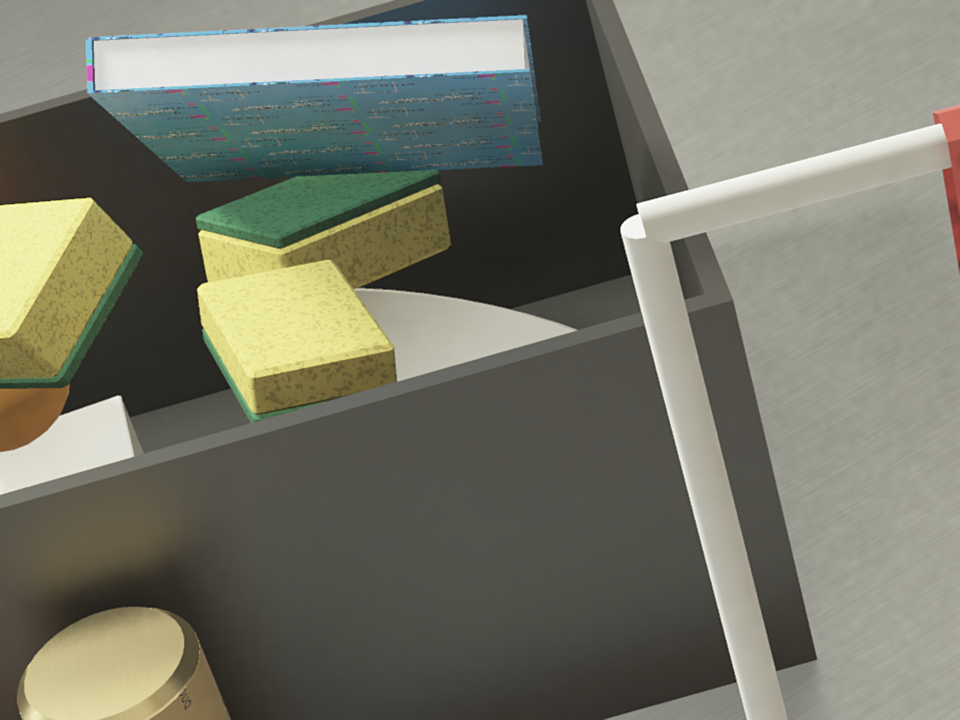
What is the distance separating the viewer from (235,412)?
125.1 centimetres

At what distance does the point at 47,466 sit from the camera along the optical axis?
45.06 inches

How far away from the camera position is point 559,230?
1244mm

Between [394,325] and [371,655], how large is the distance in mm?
234

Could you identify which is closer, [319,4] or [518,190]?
[518,190]

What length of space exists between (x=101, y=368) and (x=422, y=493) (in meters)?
0.339

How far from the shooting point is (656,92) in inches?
55.19

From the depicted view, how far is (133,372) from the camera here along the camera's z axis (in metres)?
1.256

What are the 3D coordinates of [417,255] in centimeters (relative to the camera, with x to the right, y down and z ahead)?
(-2.7, -4.5, 115.0)

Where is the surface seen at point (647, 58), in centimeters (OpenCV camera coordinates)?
(9.0, -16.2, 143.4)

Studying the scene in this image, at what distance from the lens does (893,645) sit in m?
1.018

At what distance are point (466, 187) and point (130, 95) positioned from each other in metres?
0.307

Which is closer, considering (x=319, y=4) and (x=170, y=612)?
(x=170, y=612)

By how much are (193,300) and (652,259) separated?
2.115ft

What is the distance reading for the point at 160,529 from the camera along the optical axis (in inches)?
37.32

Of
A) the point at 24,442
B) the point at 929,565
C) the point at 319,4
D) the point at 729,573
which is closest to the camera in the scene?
the point at 729,573

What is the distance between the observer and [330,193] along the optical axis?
1142 millimetres

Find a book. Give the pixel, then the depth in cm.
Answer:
(325, 97), 96.2 cm
